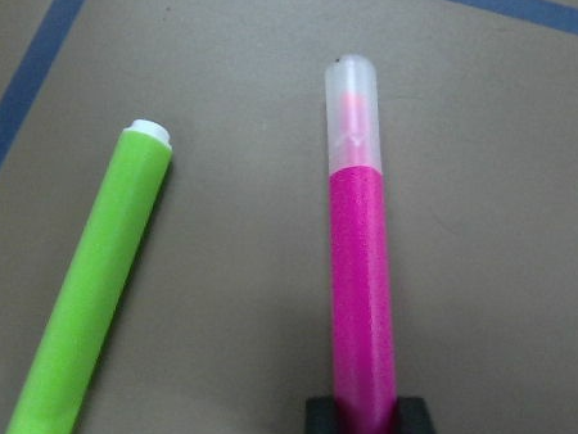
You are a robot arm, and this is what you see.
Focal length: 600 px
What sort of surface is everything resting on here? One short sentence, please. It is a plain, flat greyish surface with blue stripes near the edges of the view.
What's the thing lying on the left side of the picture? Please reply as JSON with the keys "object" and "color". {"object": "marker pen", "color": "green"}
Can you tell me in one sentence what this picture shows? A bright pink pen with a translucent end and a green marker with a white end lie on a greyish surface, with dark gripper tips at the bottom edge around the pink one.
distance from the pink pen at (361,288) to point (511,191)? Around 0.061 meters.
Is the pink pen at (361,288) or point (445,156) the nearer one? The pink pen at (361,288).
